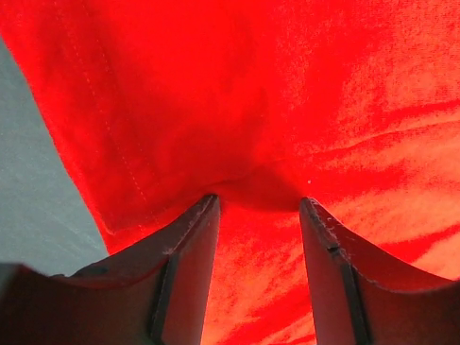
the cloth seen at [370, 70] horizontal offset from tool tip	40 mm right
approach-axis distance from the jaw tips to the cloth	25 mm
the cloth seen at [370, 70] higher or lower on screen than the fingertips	higher
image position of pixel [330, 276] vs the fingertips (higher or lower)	lower
